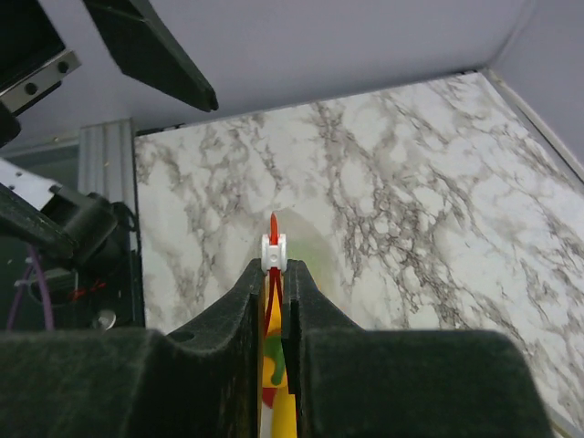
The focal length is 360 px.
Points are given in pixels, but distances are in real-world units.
(1) How far would I have to move to get from the point at 234,51 to the point at 200,116 in a straight line? A rough figure will do.
Solution: approx 146 millimeters
(2) Depth-wise, which is further back, the point at 253,45 or the point at 200,116?
Solution: The point at 200,116 sits farther back.
(3) Find the distance between the point at 112,185 and the camera. A rough figure will do.
Solution: Close to 584 millimeters.
(4) i need the depth for the point at 234,51
A rough figure will do.
Solution: Depth: 600 millimeters.
(5) farther from camera: the point at 438,183 than the point at 504,308? Reply YES or NO.
Solution: YES
(6) Find the depth of the point at 222,114. A rough figure will do.
Solution: 702 millimeters or so.
(7) distance the point at 438,183 and the point at 222,114
A rough figure will do.
Solution: Around 421 millimeters, point to point.
(8) dist the point at 112,185 to the point at 253,45? A rough figure will do.
Solution: The distance is about 329 millimeters.
